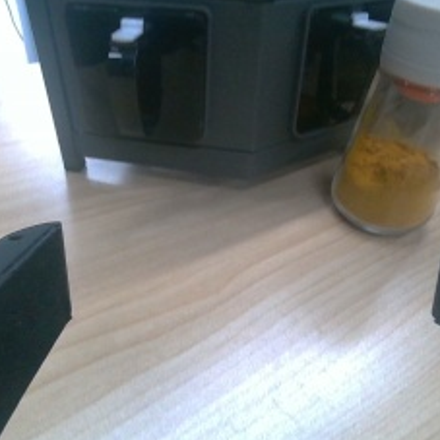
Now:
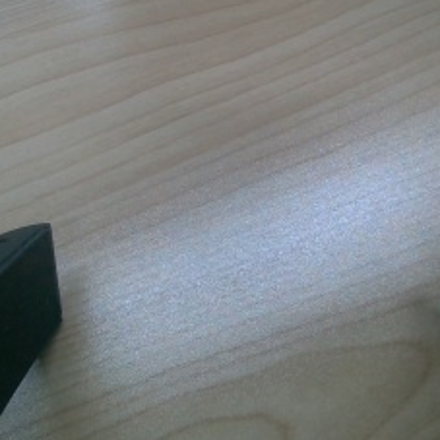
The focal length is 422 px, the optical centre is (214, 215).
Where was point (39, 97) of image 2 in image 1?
[44, 395]
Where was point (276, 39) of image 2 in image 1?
[208, 331]
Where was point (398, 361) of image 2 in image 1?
out of view
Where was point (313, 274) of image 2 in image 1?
out of view
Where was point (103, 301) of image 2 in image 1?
out of view
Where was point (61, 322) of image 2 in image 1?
on the gripper
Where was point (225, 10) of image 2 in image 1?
[173, 310]
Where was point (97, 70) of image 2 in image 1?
[85, 368]
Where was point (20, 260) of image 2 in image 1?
on the gripper
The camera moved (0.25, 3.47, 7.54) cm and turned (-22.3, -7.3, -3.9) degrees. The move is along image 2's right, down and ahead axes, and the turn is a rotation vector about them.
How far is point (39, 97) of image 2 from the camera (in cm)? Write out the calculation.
Same point in image 1: (44, 395)
Lens distortion: small
Without the rotation = (44, 395) rotated by (22.3, 7.3, 3.9) degrees = (109, 209)
Shift in y = 209 - 97 = 112 px
Pixels from centre = 209 - 215 = -6 px
Depth = (focal length × move down - pixels from centre × move ahead) / shift = (422 × 3.47 - (-6) × 7.54) / 112 = (1464.34 - (-45.24)) / 112 = 1509.58 / 112 = 13.5 cm
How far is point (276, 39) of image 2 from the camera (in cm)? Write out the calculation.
Same point in image 1: (208, 331)
Lens distortion: small
Without the rotation = (208, 331) rotated by (22.3, 7.3, 3.9) degrees = (260, 165)
Shift in y = 165 - 39 = 126 px
Pixels from centre = 165 - 215 = -50 px
Depth = (focal length × move down - pixels from centre × move ahead) / shift = (422 × 3.47 - (-50) × 7.54) / 126 = (1464.34 - (-377)) / 126 = 1841.34 / 126 = 14.6 cm
